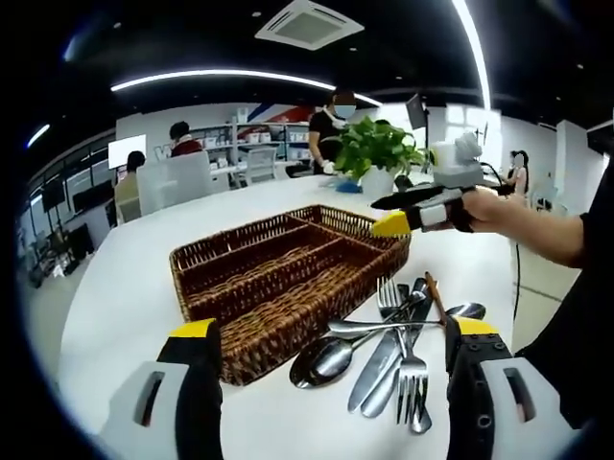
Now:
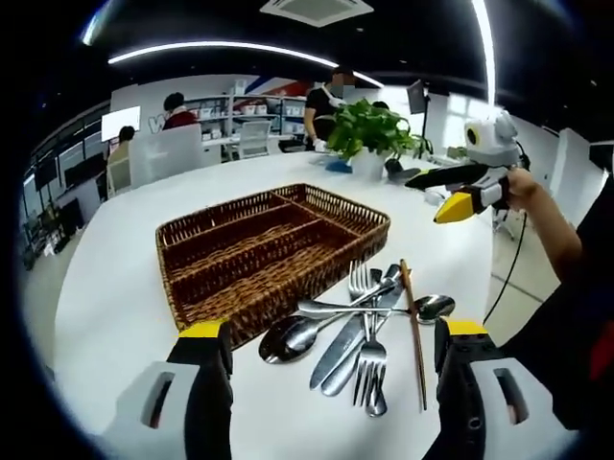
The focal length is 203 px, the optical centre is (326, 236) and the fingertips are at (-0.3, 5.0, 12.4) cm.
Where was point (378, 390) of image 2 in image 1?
[421, 406]
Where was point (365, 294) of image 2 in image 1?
[395, 310]
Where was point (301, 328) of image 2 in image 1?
[334, 349]
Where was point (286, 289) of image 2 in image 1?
[316, 310]
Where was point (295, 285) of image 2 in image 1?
[325, 305]
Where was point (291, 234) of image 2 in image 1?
[313, 254]
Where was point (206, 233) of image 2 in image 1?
[223, 256]
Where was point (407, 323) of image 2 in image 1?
[441, 334]
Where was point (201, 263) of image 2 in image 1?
[220, 287]
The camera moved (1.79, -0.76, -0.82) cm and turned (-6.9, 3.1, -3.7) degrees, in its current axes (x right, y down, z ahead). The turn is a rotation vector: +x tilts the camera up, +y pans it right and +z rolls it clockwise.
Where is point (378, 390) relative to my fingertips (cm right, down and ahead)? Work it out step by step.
Same point in image 1: (421, 406)
Lens distortion: too large to triangulate
Estimated depth ≈ 14.0 cm
Right of the camera ≈ 4.7 cm
Down from the camera ≈ 14.0 cm
From the fingertips = (right, down, depth) − fingertips = (4.7, 14.0, 14.0) − (-0.3, 5.0, 12.4) = (5.0, 9.0, 1.6) cm
Would closing now pinch that exact spot? no
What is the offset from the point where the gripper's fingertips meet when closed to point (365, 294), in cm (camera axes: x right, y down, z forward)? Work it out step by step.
Same point in image 1: (395, 310)
Lens distortion: too large to triangulate
Estimated depth ≈ 24.5 cm
Right of the camera ≈ 4.9 cm
Down from the camera ≈ 7.4 cm
From the fingertips = (right, down, depth) − fingertips = (4.9, 7.4, 24.5) − (-0.3, 5.0, 12.4) = (5.2, 2.4, 12.1) cm
Would closing now pinch that exact spot? no
